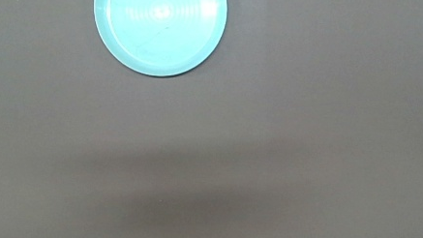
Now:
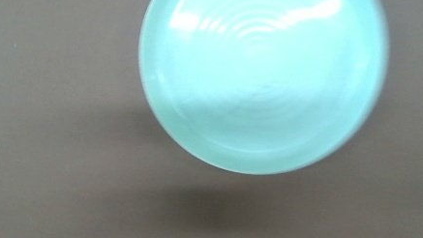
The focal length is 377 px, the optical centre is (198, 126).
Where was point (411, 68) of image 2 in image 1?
[247, 15]
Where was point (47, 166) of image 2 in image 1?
[34, 73]
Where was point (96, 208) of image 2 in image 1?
[64, 100]
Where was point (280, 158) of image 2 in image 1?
[176, 66]
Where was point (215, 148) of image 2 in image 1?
[138, 61]
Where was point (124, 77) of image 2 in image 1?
[84, 17]
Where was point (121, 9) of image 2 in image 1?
out of view
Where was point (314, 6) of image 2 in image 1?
out of view
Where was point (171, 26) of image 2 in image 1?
out of view
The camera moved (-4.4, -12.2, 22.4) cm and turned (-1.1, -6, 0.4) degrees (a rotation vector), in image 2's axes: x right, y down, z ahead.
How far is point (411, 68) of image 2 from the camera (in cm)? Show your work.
In image 1: (247, 15)
Lens distortion: small
Without the rotation = (247, 15) rotated by (1.1, 6, -0.4) degrees = (287, 4)
Disparity in x = 287 − 411 = -124 px
Pixels from centre = 287 − 198 = 89 px
Depth = (focal length × move right − pixels from centre × move ahead) / disparity = (377 × (-4.4) − 89 × 22.4) / (-124) = (-1658.8 − 1993.6) / (-124) = -3652.4 / (-124) = 29.5 cm
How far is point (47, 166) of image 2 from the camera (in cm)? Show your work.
In image 1: (34, 73)
Lens distortion: small
Without the rotation = (34, 73) rotated by (1.1, 6, -0.4) degrees = (78, 69)
Disparity in y = 69 − 166 = -97 px
Pixels from centre = 69 − 126 = -57 px
Depth = (focal length × move down − pixels from centre × move ahead) / disparity = (377 × (-12.2) − (-57) × 22.4) / (-97) = (-4599.4 − (-1276.8)) / (-97) = -3322.6 / (-97) = 34.3 cm
